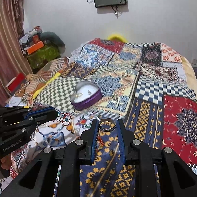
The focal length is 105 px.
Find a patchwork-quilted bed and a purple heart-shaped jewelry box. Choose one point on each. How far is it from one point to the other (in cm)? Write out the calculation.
Patchwork-quilted bed: pixel (185, 120), depth ≈ 20.2 cm
Purple heart-shaped jewelry box: pixel (86, 97), depth ≈ 31.1 cm
Gap across the image ≈ 26.4 cm
Depth gap = 31.1 − 20.2 = 10.9 cm
Total distance = √(gap across the image² + depth gap²) = √(26.4² + 10.9²) = 28.6 cm
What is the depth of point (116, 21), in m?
1.099
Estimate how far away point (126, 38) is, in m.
1.244
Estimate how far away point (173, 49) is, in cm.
110.8
